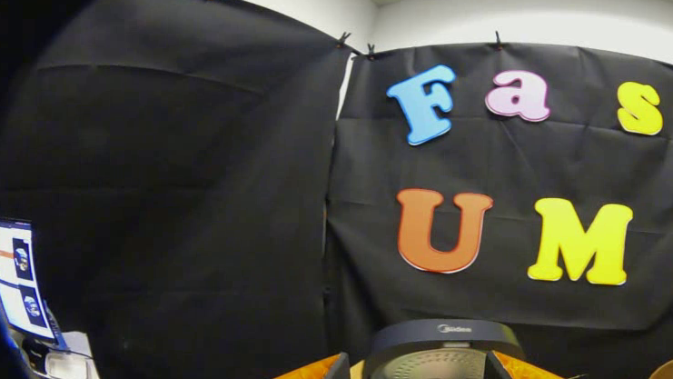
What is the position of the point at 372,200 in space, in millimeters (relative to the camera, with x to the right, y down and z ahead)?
(129, 44, 1026)

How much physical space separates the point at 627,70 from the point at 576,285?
916mm

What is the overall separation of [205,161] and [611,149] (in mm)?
1223

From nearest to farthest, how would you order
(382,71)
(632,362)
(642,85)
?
(632,362) < (642,85) < (382,71)

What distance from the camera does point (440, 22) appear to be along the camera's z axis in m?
1.250

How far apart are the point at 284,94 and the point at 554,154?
3.017ft

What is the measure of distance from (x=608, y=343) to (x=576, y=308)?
18.6cm

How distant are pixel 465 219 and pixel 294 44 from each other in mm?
956

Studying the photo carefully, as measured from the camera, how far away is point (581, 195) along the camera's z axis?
62.9 centimetres

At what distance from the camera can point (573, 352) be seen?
1.696 feet

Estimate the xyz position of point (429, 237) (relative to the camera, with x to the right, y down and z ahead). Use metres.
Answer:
(0.299, 0.177, 0.893)

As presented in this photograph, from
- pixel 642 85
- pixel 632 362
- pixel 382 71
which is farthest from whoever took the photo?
pixel 382 71

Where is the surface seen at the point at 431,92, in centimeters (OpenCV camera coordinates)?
(32.4, -42.1, 98.7)

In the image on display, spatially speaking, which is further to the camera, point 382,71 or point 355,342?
point 382,71

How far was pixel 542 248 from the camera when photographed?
675mm

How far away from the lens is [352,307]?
0.986 metres

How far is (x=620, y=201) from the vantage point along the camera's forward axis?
0.549 metres

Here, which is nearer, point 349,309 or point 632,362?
point 632,362

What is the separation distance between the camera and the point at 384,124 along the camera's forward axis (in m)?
1.079

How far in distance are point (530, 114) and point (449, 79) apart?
33.9 cm

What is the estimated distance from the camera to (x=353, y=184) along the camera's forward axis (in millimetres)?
1069

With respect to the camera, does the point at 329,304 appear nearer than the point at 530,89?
No

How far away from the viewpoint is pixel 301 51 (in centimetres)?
100.3
